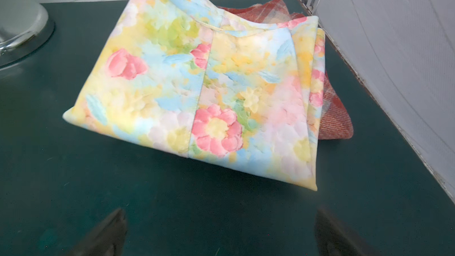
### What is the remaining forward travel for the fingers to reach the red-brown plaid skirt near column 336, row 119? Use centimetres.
12.9

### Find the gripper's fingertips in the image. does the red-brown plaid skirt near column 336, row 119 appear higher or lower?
higher

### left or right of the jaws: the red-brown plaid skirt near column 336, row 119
right

